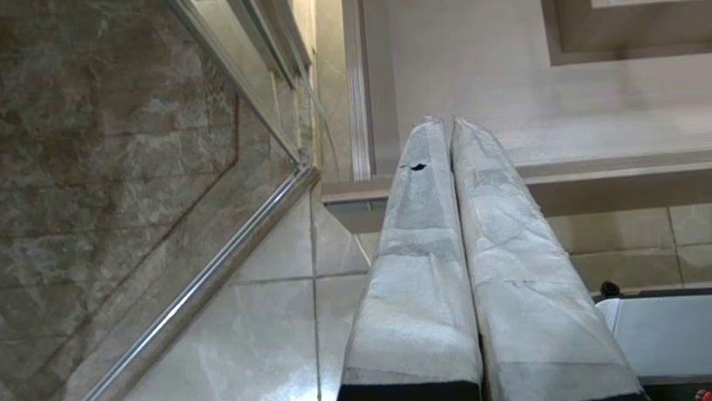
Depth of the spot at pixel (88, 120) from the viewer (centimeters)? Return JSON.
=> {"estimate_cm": 96.3}
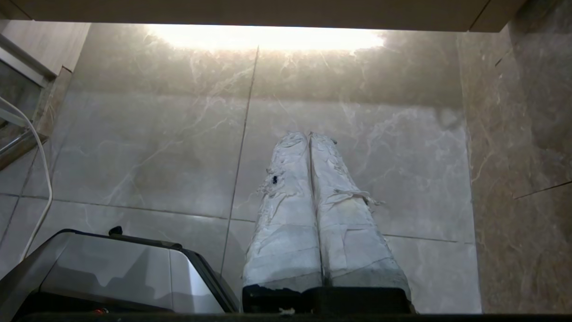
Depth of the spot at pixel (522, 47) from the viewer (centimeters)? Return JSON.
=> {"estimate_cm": 56.8}
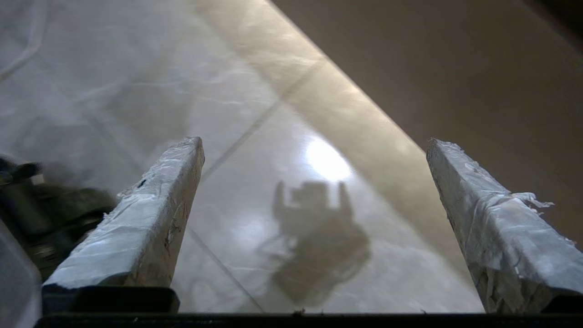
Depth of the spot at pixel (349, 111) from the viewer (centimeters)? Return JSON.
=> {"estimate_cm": 59.0}
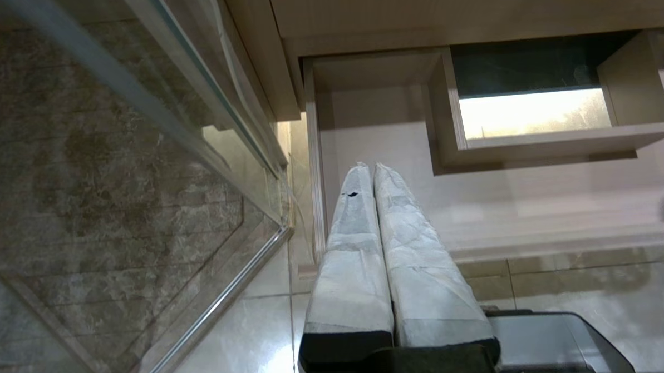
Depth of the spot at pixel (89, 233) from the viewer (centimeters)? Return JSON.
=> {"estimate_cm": 96.2}
